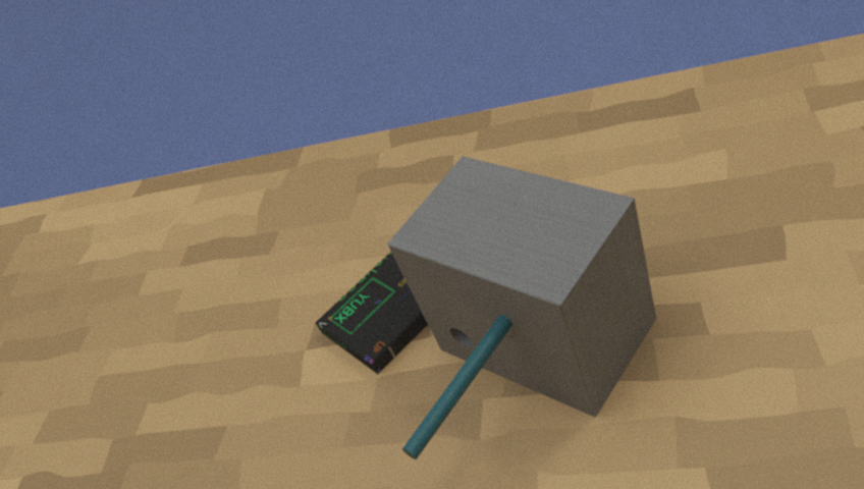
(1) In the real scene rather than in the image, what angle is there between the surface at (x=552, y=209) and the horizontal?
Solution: 0 deg
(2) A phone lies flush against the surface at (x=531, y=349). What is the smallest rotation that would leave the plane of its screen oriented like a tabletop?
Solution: 90 deg
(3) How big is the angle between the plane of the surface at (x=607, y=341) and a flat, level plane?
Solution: 90 deg
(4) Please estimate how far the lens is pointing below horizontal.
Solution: 43 deg
